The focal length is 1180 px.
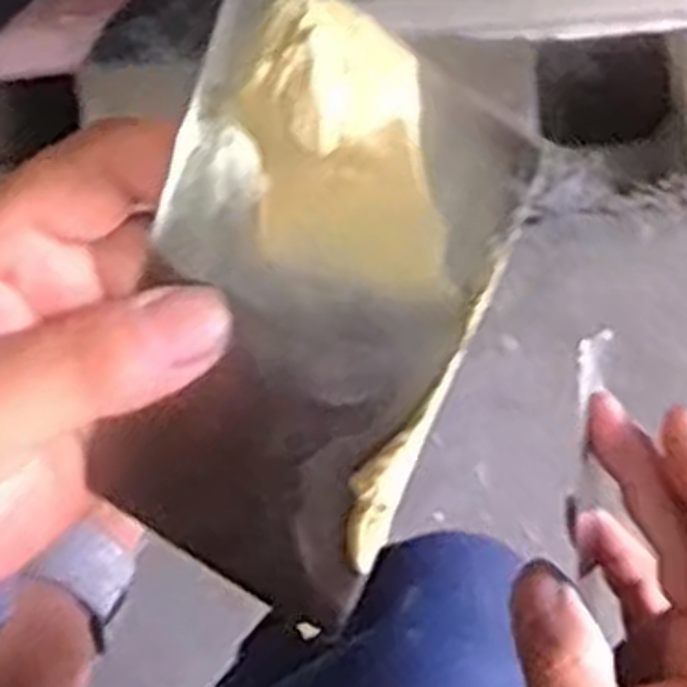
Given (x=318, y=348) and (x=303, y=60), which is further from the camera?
(x=318, y=348)

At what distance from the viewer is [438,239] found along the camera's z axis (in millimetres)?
234

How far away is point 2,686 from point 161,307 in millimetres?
508

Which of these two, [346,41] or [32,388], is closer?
[346,41]

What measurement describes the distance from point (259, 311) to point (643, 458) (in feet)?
0.471

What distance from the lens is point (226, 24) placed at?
0.782 feet

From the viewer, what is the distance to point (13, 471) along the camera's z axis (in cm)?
24.8

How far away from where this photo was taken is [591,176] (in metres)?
0.823

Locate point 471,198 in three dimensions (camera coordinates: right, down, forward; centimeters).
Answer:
(2.5, -2.8, 22.8)

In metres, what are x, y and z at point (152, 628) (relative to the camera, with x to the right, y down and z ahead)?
(-0.128, 0.192, 0.858)

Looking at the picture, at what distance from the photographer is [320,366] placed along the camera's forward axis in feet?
0.834

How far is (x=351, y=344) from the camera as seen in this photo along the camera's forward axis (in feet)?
0.820

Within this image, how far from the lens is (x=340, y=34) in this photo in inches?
8.77

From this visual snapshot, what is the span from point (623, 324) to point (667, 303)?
1.31 inches

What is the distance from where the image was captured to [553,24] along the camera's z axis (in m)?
0.528

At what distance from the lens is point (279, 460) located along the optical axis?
26.8 cm

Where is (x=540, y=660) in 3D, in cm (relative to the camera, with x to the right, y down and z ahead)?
(5.5, 8.6, 33.4)

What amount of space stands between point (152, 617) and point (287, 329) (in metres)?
0.645

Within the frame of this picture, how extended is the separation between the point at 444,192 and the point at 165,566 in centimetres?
67.8

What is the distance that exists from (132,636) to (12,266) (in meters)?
0.645
